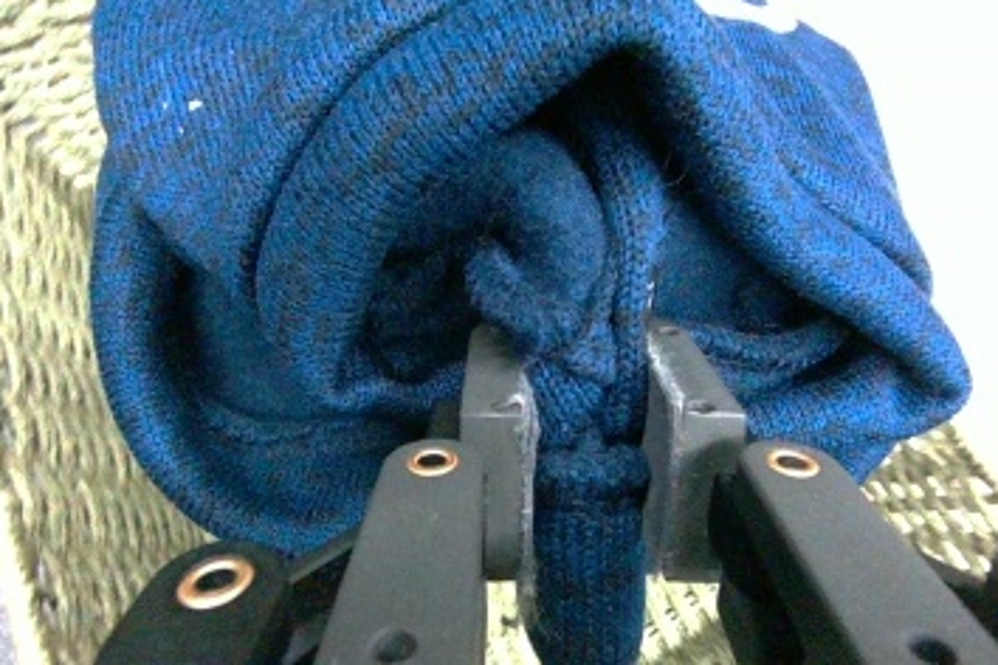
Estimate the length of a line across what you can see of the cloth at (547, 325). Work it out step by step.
Actual span ≈ 13.4 cm
Edges: (94, 325), (943, 325)
Span in pixels = 943 - 94 = 849 px
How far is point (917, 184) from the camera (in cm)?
36.9
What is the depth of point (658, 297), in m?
0.101
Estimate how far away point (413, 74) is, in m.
0.073
